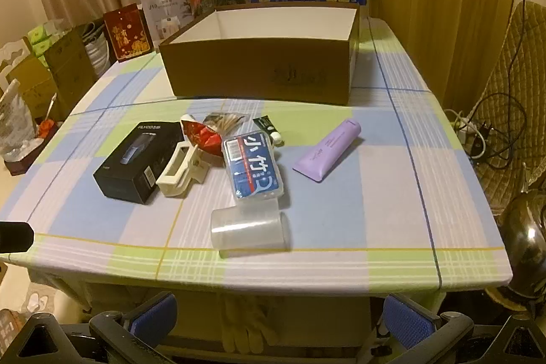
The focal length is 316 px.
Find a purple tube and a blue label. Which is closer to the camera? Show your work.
Purple tube: pixel (330, 150), depth ~ 39.1 cm
Blue label: pixel (254, 168), depth ~ 34.8 cm
Comparison: 34.8 < 39.1
Answer: blue label
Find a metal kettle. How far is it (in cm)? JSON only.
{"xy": [542, 243], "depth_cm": 47.1}
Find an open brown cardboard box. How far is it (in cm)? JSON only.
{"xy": [258, 71], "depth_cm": 47.9}
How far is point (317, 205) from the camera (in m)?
0.359
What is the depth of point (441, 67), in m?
0.879
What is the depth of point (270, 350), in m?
0.654
